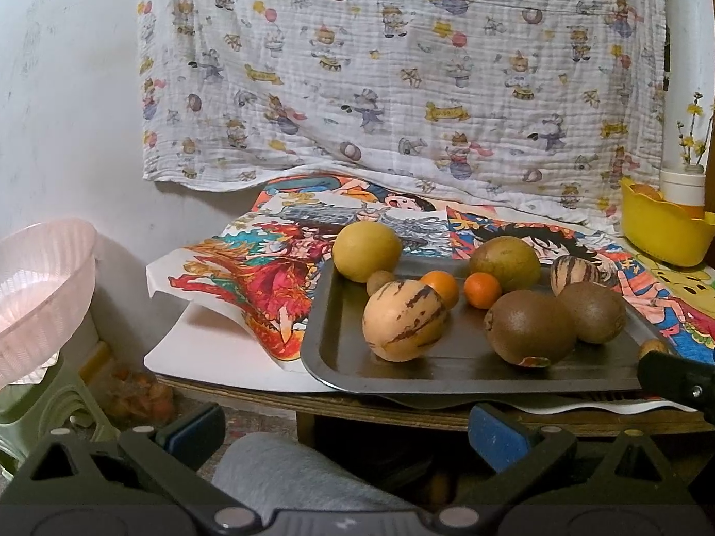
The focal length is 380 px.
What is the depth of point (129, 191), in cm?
71.9
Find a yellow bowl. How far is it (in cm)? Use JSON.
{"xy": [657, 227], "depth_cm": 43.0}
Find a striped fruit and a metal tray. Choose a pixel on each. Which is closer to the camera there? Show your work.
Striped fruit: pixel (404, 317), depth ≈ 22.1 cm
Metal tray: pixel (462, 364), depth ≈ 25.3 cm
Comparison: 22.1 < 25.3
Closer: striped fruit
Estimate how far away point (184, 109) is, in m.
0.589
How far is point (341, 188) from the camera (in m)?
0.585
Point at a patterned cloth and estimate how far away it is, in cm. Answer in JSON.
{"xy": [511, 83], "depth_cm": 49.0}
